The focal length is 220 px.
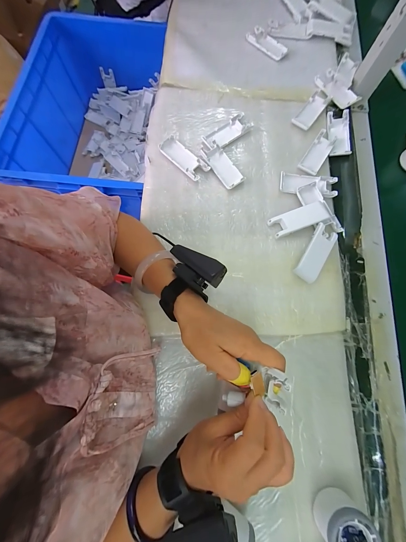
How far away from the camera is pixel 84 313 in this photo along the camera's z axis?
0.226 meters

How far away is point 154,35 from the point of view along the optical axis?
0.618 metres

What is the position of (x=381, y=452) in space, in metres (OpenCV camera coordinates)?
(0.260, 0.266, 0.323)

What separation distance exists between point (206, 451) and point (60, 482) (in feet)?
0.433

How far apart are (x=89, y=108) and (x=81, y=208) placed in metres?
0.782

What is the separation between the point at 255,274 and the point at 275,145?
27.9 cm

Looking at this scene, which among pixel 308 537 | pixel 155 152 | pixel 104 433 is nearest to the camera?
pixel 104 433

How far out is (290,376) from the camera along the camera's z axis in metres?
0.353

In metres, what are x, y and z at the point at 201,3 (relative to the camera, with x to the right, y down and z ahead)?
(-0.005, -0.639, 0.528)

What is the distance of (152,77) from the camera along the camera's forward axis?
0.716 m

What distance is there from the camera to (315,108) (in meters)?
0.466

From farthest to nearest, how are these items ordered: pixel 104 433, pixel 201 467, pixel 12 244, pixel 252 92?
pixel 252 92 → pixel 104 433 → pixel 201 467 → pixel 12 244

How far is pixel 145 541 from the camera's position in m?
0.232

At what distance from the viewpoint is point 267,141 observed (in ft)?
1.471

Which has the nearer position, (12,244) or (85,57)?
(12,244)

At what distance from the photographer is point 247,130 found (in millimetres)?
450

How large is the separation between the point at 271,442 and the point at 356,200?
16.73 inches

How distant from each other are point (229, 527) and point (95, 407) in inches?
6.82

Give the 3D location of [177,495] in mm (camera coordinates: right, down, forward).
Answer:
(-26, 229, 226)

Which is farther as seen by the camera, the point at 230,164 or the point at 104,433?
the point at 230,164

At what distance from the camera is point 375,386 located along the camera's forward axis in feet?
1.144

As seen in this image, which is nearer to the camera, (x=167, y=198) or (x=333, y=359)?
(x=333, y=359)

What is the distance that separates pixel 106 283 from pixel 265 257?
25.7cm
